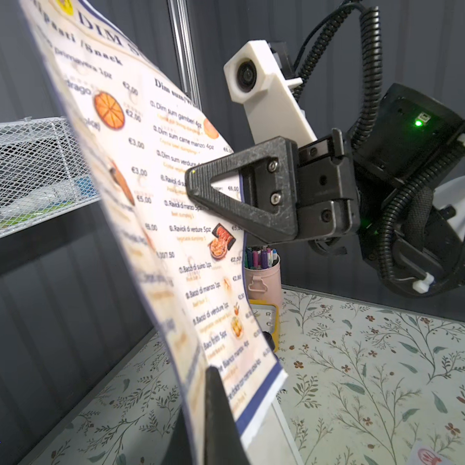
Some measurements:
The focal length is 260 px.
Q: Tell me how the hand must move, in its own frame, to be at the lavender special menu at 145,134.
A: Move the gripper 0.029 meters to the left, 0.070 meters up and 0.073 meters forward.
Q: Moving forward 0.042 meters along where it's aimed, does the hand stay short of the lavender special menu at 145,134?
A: yes
